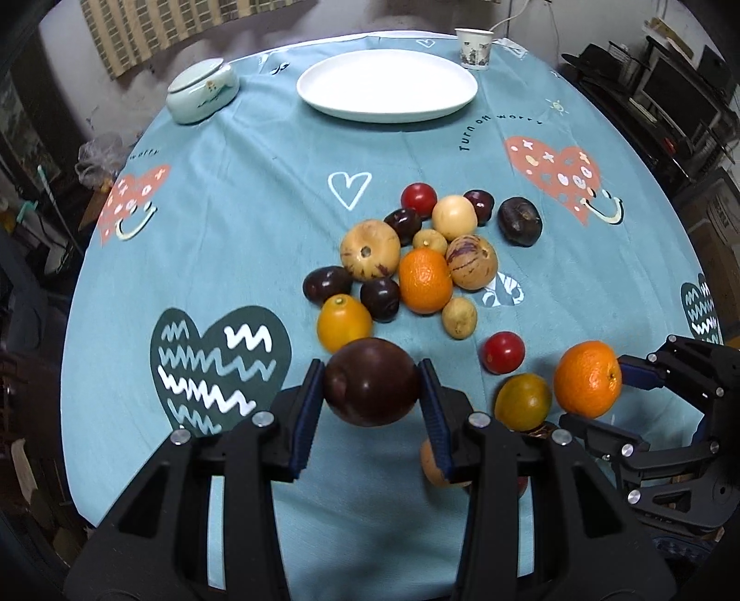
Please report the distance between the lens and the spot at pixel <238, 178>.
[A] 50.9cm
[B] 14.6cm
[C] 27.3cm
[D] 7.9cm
[C] 27.3cm
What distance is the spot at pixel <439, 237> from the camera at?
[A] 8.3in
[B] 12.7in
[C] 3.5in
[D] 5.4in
[A] 8.3in
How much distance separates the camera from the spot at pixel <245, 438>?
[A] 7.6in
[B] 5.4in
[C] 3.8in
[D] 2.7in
[D] 2.7in
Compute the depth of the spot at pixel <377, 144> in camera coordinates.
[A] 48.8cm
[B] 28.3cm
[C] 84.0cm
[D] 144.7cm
[B] 28.3cm
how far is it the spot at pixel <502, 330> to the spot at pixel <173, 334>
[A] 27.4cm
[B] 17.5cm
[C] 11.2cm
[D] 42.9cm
[A] 27.4cm
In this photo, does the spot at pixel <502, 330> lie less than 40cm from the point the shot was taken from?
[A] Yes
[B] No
[A] Yes
